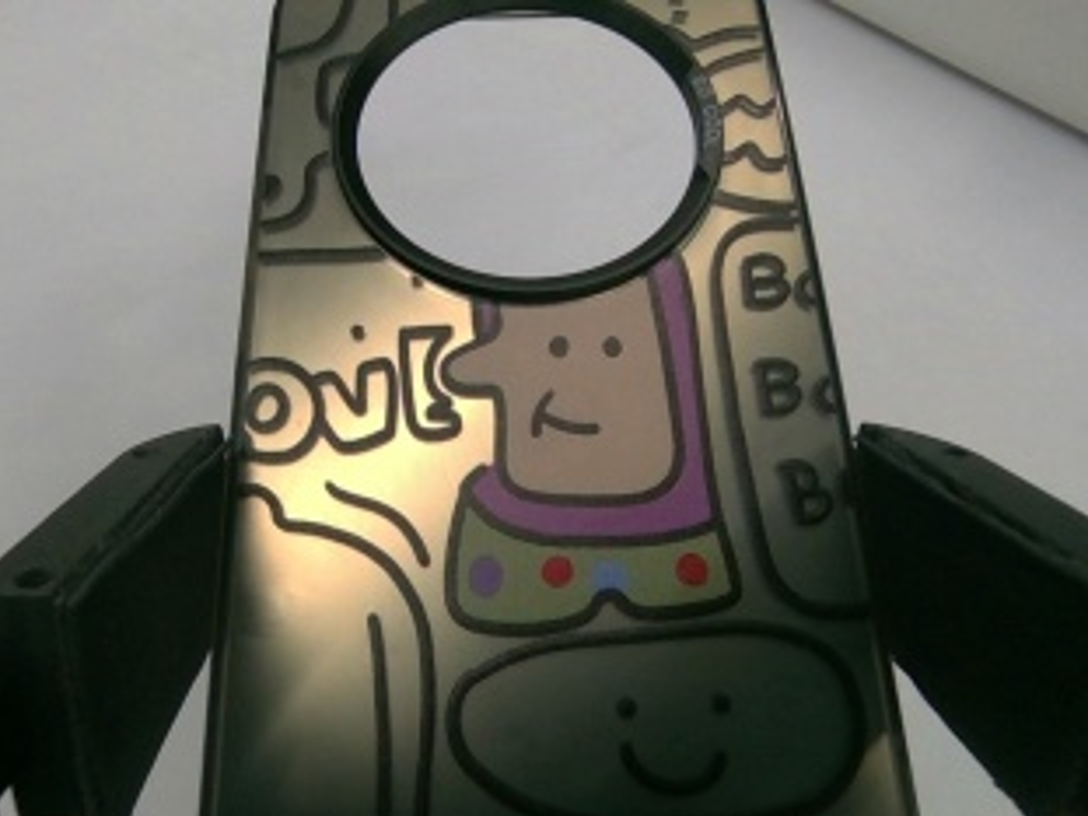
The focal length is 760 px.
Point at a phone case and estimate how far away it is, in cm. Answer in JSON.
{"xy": [547, 649], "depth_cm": 7.8}
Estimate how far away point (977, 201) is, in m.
0.26
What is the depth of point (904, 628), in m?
0.08
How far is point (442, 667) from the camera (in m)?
0.08
